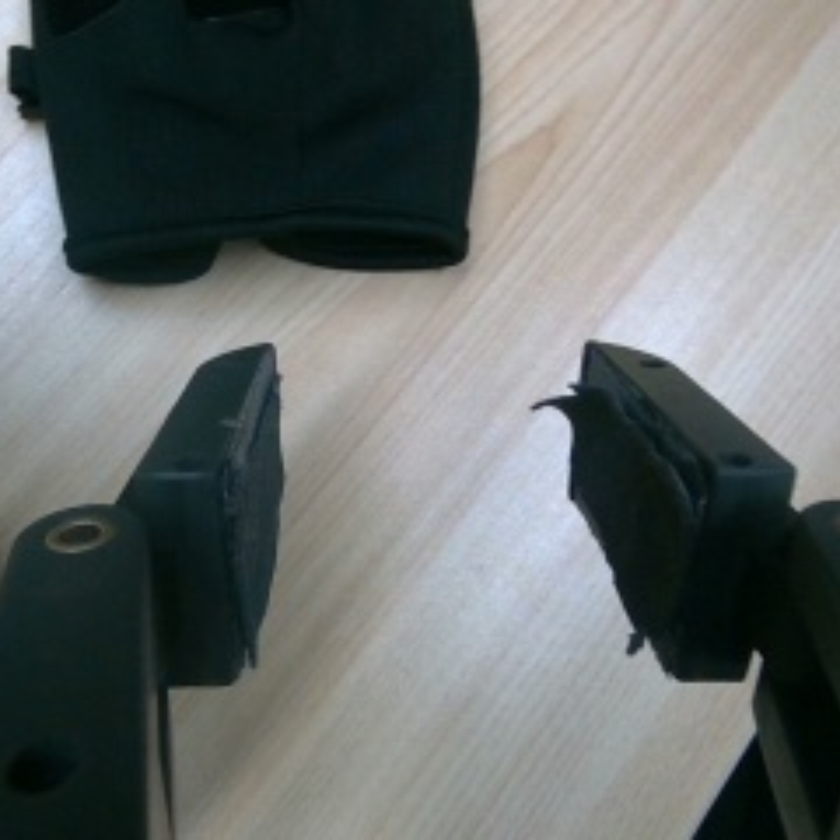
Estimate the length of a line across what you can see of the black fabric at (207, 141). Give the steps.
Physical size ≈ 8.7 cm
Edge pixels: (50, 141), (474, 141)
Apparent size = 474 - 50 = 424 px
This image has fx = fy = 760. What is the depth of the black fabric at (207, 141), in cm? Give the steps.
Distance = focal length × physical size / apparent size = 760 × 8.7 / 424 = 15.6 cm
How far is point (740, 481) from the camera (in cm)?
7.6
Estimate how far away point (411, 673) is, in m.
0.157
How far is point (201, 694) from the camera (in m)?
0.150
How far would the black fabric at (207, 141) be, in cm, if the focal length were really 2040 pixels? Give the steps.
Distance = focal length × physical size / apparent size = 2040 × 8.7 / 424 = 41.9 cm
